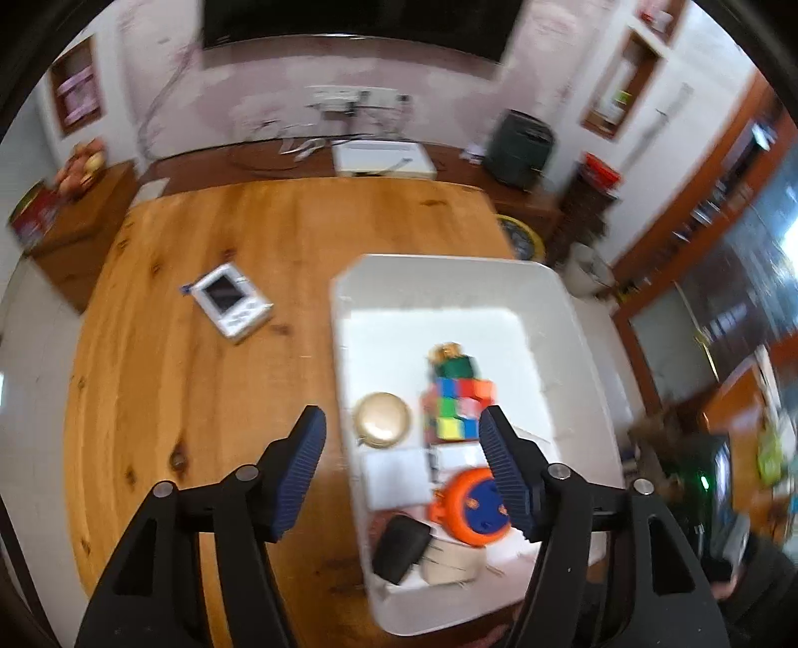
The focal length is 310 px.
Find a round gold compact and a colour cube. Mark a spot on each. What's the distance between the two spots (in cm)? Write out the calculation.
Round gold compact: at (384, 420), depth ≈ 27.0 cm
Colour cube: at (459, 409), depth ≈ 25.5 cm
Offset in the image plane ≈ 6.6 cm
Depth offset = 27.0 - 25.5 = 1.5 cm
Straight-line distance = sqrt(offset in the image plane^2 + depth offset^2) = sqrt(6.6^2 + 1.5^2) = 6.8 cm
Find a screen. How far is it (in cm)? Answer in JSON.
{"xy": [230, 302], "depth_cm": 29.0}
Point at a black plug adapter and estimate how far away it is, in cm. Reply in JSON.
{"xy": [399, 549], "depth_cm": 19.8}
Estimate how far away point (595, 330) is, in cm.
135.7
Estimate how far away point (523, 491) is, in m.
0.07
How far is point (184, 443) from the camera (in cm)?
23.5
